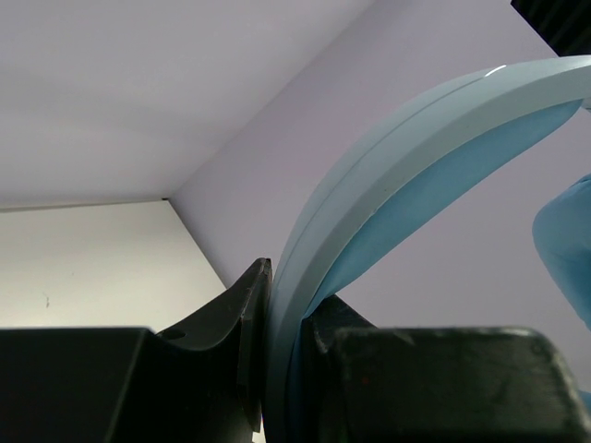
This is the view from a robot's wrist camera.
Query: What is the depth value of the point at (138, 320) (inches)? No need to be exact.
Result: 29 in
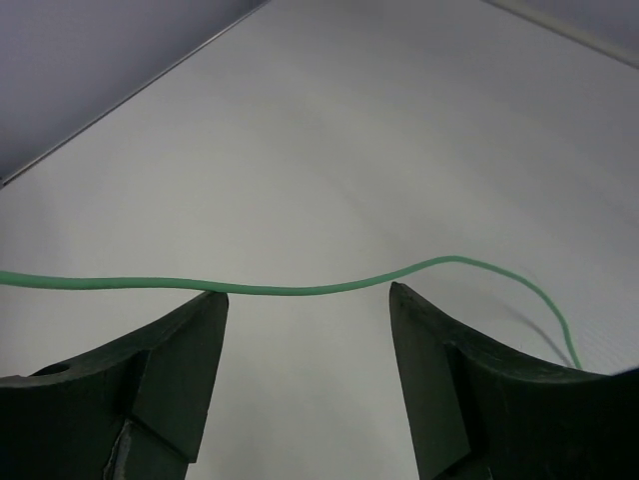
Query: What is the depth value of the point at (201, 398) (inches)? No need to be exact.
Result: 5 in
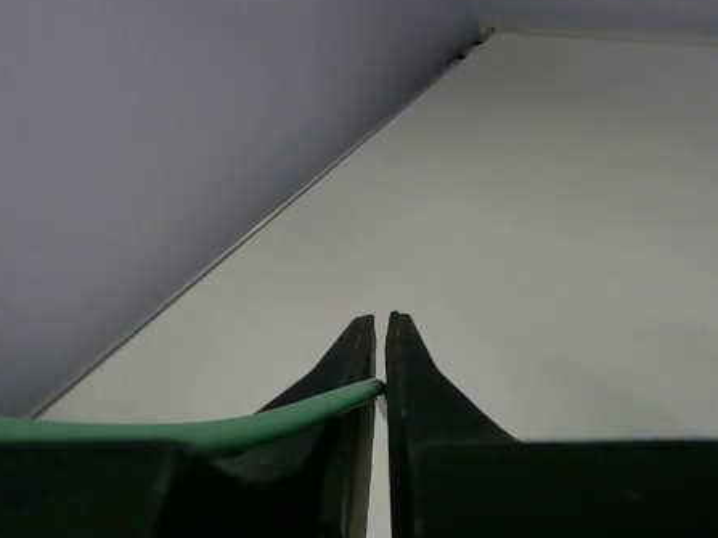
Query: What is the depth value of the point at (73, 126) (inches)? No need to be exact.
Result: 21 in
